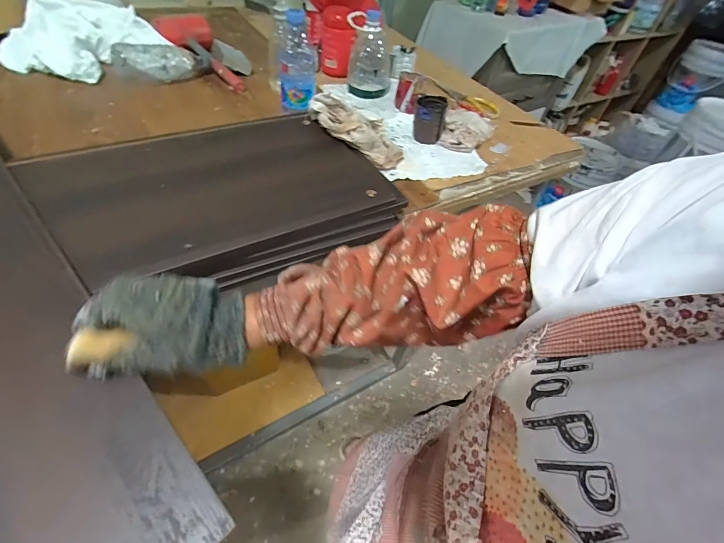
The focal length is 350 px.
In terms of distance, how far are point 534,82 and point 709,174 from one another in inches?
77.57

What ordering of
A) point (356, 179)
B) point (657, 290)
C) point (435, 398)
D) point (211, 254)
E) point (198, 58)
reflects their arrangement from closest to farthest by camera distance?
point (657, 290) < point (211, 254) < point (356, 179) < point (198, 58) < point (435, 398)

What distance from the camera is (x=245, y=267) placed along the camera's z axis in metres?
0.46

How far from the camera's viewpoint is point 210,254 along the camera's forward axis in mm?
424

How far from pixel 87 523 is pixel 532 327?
1.091 feet

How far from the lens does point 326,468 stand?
3.646 ft

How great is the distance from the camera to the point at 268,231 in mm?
459

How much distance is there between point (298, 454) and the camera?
1132 millimetres

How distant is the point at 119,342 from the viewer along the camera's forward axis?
28.7cm

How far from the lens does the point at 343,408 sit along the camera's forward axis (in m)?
1.24

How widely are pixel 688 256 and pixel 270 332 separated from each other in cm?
28.9

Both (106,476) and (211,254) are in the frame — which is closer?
(106,476)

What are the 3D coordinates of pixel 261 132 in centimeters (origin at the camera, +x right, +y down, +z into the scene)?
(-17.1, -23.7, 60.2)

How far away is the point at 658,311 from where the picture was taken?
6.72 inches

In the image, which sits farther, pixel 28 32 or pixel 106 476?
pixel 28 32

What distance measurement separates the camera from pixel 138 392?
29.0 cm

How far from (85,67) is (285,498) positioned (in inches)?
47.79

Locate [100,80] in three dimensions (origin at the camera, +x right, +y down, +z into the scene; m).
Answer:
(-0.571, -0.418, 0.771)

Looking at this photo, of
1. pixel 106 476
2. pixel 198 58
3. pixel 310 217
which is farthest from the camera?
pixel 198 58

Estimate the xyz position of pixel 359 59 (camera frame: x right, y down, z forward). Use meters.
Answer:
(-0.007, -0.507, 0.845)

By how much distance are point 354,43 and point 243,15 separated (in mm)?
561

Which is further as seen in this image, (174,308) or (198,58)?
(198,58)

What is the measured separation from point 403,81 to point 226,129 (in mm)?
453
